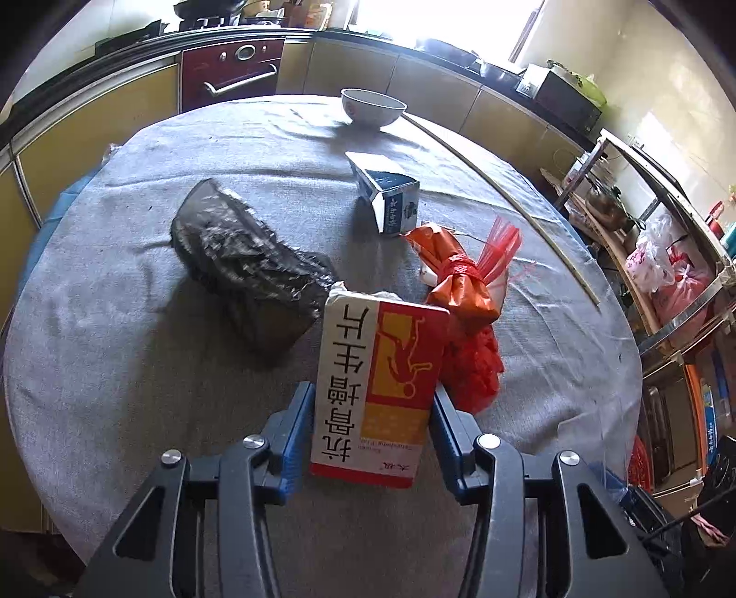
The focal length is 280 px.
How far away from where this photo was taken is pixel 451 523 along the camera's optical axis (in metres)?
0.137

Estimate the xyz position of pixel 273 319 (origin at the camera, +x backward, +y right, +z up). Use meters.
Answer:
(-0.140, -0.049, -0.002)

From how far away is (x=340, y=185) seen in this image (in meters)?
0.287

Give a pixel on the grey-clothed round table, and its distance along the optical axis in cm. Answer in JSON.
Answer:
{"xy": [138, 368], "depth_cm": 13.7}

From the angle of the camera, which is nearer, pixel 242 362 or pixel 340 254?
pixel 242 362

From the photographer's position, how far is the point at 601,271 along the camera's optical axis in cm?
34.5

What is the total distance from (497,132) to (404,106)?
1.109 meters

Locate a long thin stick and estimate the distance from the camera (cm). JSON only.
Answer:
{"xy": [505, 194], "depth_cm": 40.5}

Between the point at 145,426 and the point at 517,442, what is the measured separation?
0.256 metres

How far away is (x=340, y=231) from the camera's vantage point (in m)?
0.246

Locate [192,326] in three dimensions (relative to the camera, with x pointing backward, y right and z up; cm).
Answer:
(-16.4, -11.7, -0.7)

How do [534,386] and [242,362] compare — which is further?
[534,386]

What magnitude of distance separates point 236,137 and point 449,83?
125.0cm

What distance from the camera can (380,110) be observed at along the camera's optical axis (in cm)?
36.4

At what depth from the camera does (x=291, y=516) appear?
12.2 centimetres

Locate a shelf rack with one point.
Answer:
(619, 261)

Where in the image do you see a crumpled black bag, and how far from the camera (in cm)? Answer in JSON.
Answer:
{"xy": [249, 267], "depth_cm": 12.8}

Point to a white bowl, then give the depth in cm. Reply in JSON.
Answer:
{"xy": [373, 108], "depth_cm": 36.1}

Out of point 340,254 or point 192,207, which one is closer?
point 192,207

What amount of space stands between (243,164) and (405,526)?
37.2cm

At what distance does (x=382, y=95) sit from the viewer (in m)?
0.412

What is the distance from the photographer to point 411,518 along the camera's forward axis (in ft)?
0.444
